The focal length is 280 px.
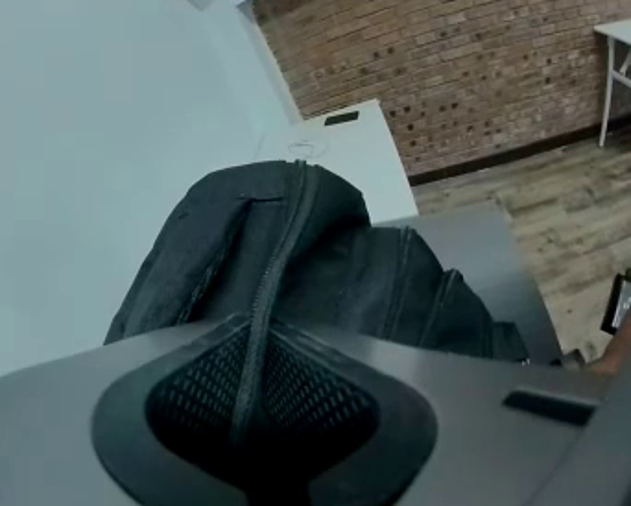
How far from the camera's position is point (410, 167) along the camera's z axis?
1755 mm

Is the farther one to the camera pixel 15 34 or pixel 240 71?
pixel 240 71

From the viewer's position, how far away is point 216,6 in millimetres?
838

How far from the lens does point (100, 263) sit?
1.506ft

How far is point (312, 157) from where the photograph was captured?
1066 millimetres

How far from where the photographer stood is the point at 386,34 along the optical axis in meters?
1.129

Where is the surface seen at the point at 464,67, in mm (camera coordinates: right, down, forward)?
(856, -928, 1249)

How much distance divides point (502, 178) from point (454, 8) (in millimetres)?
1061

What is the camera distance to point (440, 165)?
1741 millimetres

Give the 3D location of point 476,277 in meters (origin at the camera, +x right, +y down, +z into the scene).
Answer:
(0.340, 0.063, 0.586)

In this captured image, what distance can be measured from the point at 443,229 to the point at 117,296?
756mm

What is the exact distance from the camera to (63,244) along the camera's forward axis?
1.251 ft

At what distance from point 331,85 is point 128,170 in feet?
4.003

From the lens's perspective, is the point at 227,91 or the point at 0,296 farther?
the point at 227,91

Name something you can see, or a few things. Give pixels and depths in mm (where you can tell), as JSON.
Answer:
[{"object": "black strap", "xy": [279, 255]}, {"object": "backpack", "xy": [399, 281]}, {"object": "brick wall", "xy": [491, 34], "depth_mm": 1097}]

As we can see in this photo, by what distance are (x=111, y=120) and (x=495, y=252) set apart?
927 millimetres

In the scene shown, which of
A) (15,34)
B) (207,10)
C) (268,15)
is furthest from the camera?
(268,15)

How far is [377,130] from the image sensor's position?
3.465 feet
